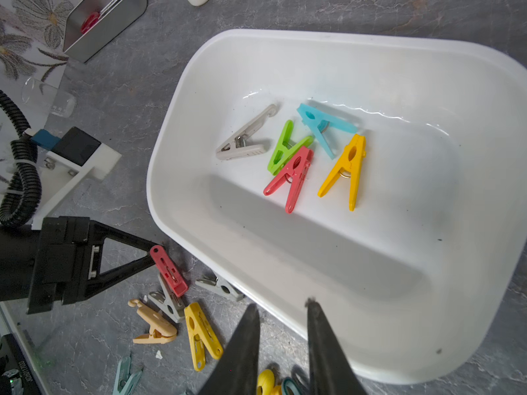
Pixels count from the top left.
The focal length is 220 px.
Gripper yanks the red clothespin sideways, camera view: which way does it go, right or left?
right
Viewing the camera frame through a mirror by mistake, on which side of the gripper would the red clothespin seem to be, right or left?
right
